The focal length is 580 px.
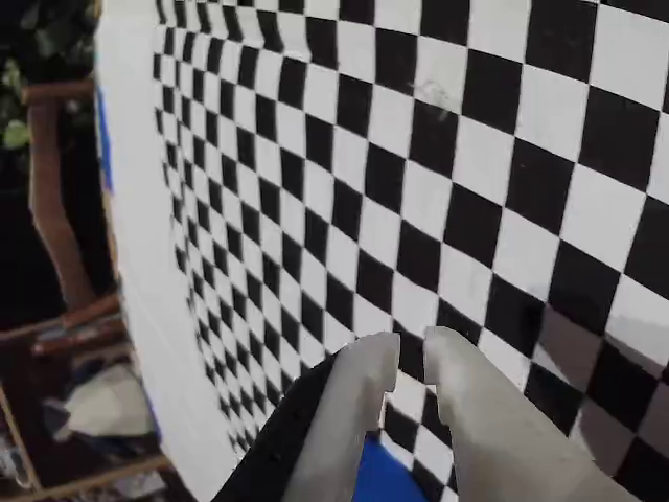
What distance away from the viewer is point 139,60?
0.38 meters

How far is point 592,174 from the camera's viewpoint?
130 millimetres

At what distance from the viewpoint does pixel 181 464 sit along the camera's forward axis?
657mm

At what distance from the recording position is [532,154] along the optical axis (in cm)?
14.3

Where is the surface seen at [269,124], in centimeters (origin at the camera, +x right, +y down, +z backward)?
(-4.7, -5.3, -24.4)

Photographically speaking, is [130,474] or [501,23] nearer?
[501,23]

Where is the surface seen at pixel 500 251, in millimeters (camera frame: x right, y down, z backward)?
(35, 1, -160)

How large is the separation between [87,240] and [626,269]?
851 millimetres

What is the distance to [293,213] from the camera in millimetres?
249

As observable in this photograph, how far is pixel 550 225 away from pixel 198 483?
24.03 inches

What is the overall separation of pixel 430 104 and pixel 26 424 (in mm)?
1370

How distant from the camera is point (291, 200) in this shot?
248 millimetres

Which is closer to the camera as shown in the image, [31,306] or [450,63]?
[450,63]

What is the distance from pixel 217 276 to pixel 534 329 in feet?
0.77

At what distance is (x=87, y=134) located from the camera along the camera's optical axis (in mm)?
917

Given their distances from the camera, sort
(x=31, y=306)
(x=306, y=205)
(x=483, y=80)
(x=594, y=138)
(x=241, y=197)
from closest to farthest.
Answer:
(x=594, y=138)
(x=483, y=80)
(x=306, y=205)
(x=241, y=197)
(x=31, y=306)

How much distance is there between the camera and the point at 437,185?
173mm

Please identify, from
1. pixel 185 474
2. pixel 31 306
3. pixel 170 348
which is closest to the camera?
pixel 170 348

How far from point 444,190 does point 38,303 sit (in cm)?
116.7

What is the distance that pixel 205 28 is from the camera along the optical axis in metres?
0.28

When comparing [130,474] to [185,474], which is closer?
[185,474]

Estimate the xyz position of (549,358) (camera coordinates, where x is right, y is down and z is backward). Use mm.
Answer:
(49, 32, -154)

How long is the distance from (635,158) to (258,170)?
0.610 feet
